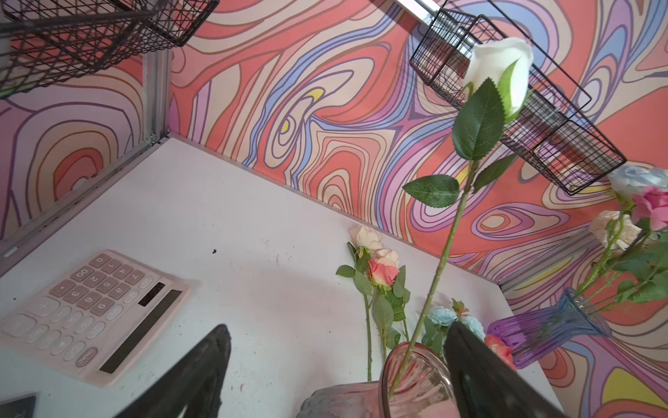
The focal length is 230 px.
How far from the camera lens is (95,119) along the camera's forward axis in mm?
403

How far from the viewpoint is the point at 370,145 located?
0.595 meters

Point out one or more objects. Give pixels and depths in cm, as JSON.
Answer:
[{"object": "loose flowers", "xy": [381, 270], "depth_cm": 52.6}]

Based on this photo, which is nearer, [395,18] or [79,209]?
[79,209]

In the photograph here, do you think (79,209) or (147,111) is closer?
(79,209)

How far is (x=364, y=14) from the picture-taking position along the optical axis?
1.450ft

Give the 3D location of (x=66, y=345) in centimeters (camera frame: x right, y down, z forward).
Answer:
(-29.0, 14.1, 25.0)

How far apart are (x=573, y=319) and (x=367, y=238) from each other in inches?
18.11

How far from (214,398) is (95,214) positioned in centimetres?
44.0

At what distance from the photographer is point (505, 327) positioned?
1.985ft

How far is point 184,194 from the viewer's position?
46.2cm

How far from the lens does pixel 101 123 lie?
1.380 feet

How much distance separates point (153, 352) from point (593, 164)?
3.090 feet

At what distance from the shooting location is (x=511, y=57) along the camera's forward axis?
6.59 inches

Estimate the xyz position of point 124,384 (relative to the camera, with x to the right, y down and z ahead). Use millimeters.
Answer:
(-244, 192, 268)

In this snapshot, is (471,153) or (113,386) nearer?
(471,153)

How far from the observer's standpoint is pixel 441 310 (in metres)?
0.531

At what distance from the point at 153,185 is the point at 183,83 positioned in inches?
9.00
